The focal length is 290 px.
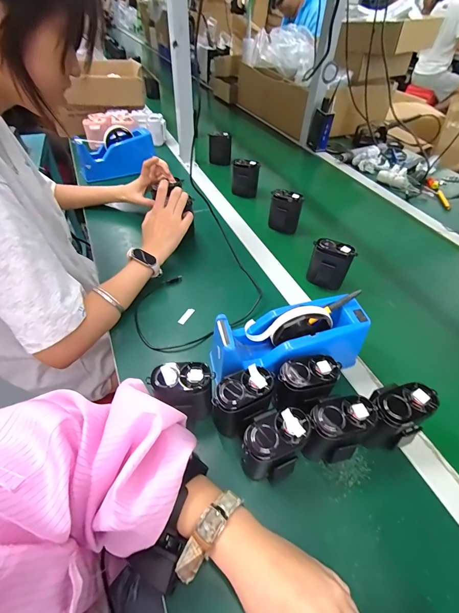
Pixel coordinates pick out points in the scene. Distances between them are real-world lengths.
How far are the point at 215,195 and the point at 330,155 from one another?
0.468 metres

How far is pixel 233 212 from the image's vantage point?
73.2 centimetres

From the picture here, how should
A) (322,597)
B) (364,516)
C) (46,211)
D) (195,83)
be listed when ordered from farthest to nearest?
(195,83) → (46,211) → (364,516) → (322,597)

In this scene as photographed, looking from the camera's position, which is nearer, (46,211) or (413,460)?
(413,460)

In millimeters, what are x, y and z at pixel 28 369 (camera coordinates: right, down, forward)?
(-365, 114, 533)

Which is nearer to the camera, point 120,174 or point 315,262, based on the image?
point 315,262

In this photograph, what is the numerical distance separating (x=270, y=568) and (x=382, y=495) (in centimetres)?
16.4

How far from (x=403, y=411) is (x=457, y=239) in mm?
558

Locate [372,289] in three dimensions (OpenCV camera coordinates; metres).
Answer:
(0.272, -0.032, 0.556)

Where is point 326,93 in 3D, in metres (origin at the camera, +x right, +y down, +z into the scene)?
(0.309, -0.678, 0.934)

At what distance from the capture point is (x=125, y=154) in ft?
2.744

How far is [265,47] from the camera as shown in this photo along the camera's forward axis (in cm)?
115.9

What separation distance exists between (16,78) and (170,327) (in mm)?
392

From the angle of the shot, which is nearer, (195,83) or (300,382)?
(300,382)

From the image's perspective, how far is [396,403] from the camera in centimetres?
30.7

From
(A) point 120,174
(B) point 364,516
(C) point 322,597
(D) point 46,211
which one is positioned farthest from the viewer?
(A) point 120,174

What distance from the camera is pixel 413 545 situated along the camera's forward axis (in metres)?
0.294

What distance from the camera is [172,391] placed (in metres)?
0.318

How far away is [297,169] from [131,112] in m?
0.635

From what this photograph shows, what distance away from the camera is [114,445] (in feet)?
0.845

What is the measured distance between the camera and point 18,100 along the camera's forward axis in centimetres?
41.0

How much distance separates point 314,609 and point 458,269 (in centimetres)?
70.2

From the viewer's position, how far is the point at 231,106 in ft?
4.819
